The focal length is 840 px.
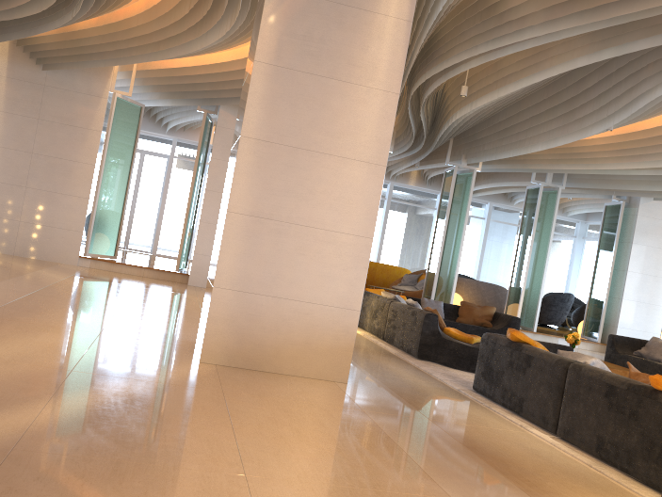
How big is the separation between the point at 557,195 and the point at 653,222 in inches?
88.7

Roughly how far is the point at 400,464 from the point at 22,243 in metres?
13.1

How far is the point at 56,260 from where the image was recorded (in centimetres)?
1614

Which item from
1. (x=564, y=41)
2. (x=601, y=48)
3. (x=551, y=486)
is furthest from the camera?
(x=564, y=41)

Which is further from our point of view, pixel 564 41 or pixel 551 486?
pixel 564 41

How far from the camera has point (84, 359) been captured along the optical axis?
6.09m

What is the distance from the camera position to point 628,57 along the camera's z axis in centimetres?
942

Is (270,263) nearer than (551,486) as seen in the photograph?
No

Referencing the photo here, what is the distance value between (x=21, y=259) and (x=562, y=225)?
16.6 m

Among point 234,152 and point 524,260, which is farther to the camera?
point 524,260

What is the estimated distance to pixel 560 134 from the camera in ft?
43.3

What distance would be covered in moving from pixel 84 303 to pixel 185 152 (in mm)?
14437

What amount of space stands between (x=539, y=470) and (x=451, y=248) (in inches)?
522

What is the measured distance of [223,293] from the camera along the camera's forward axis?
688 cm

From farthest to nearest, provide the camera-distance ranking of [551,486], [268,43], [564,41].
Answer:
[564,41]
[268,43]
[551,486]

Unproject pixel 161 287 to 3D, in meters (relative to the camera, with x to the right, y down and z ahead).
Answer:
(-2.89, 0.67, 14.45)

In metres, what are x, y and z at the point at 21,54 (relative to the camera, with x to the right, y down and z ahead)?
(-5.75, -3.61, 15.94)

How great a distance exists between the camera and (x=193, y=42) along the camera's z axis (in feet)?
38.8

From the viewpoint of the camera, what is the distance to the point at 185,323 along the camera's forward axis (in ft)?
31.4

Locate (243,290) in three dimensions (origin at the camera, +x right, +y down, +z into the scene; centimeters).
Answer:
(-72, 34, 690)

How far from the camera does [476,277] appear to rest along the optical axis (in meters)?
25.2

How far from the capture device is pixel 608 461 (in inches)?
209

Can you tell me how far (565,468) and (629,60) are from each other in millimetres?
5851
